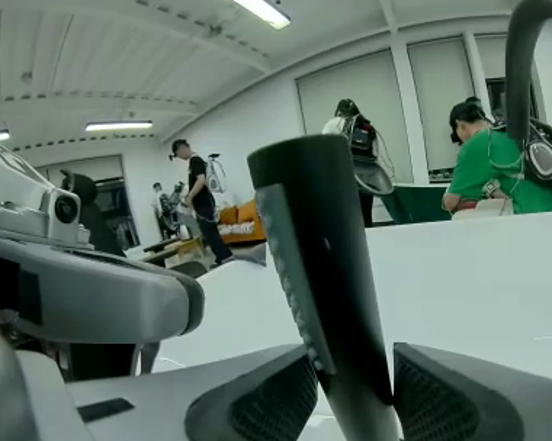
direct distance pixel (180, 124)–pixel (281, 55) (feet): 9.6
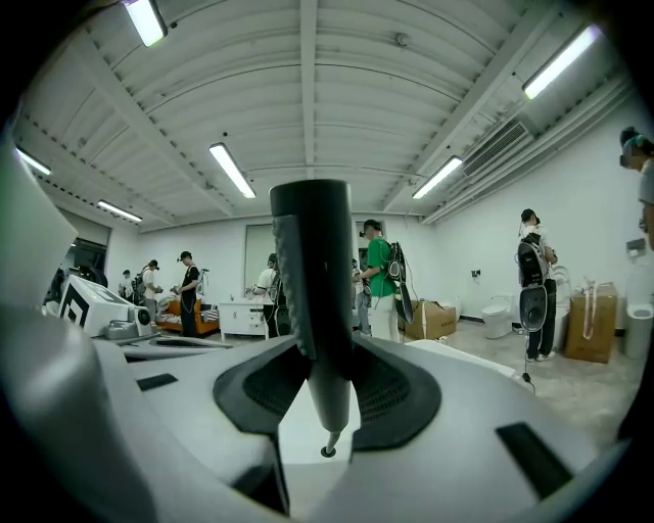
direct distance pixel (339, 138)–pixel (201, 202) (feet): 10.7
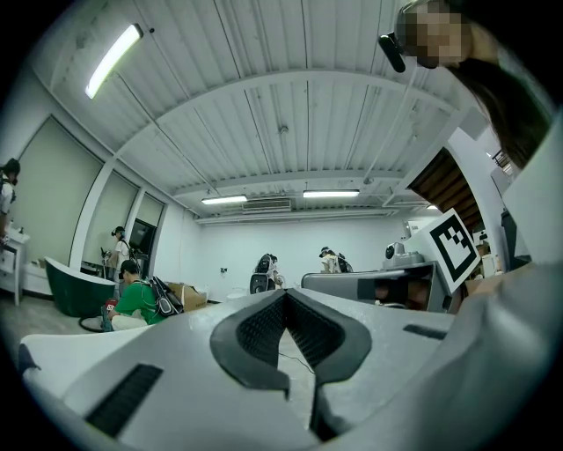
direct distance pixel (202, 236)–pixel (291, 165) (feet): 12.2
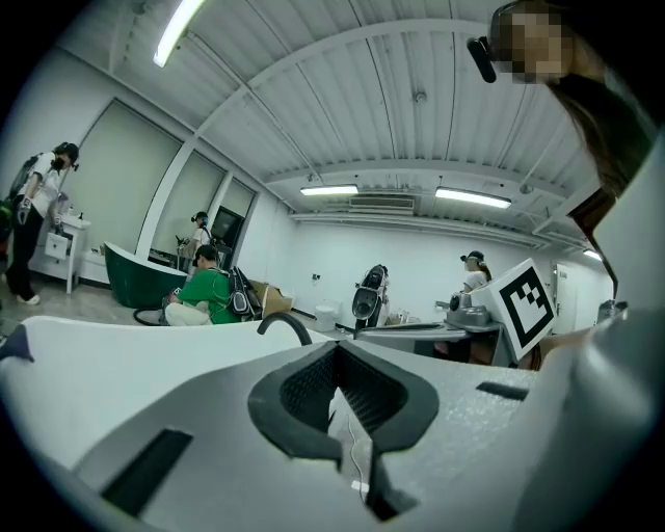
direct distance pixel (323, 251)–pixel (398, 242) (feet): 6.1
